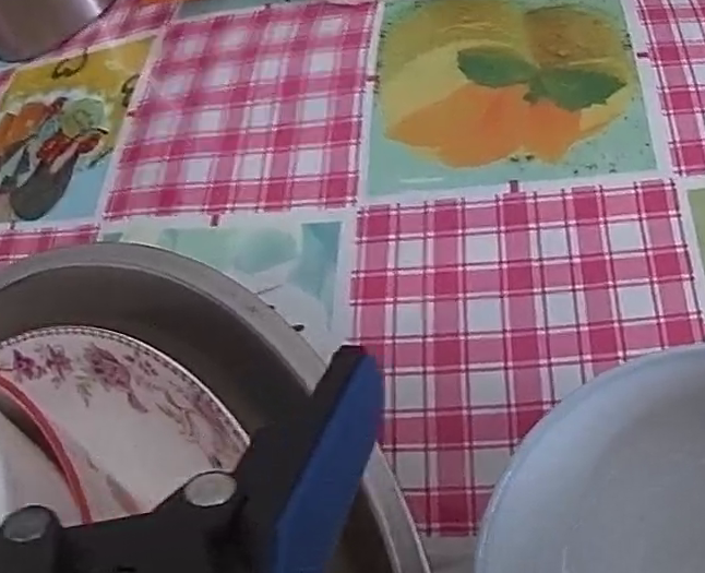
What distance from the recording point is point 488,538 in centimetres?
14.5

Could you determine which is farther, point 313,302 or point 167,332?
point 313,302

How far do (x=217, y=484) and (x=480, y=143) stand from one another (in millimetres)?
198

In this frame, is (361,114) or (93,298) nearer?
(93,298)

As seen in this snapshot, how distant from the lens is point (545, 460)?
15.4cm

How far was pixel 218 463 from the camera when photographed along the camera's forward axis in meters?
0.19

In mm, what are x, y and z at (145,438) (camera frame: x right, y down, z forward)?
(-67, 49, 203)

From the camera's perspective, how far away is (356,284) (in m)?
0.24

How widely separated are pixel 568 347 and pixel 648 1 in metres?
0.17

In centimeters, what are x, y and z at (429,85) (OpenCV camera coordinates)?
(3.1, -8.4, 27.3)

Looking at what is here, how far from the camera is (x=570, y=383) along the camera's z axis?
8.17 inches

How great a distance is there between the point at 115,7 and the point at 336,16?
0.537ft

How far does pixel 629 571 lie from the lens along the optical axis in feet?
0.52

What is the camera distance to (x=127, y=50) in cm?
34.7

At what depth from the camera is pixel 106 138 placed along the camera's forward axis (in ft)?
1.04

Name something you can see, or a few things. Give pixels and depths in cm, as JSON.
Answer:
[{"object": "metal basin", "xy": [236, 342], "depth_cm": 18.1}, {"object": "desk", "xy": [535, 275], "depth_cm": 22.7}, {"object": "floral plate", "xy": [131, 373], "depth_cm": 19.7}]

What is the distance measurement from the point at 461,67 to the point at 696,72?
10.1cm

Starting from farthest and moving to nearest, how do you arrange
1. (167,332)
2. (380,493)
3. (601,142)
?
(601,142), (167,332), (380,493)
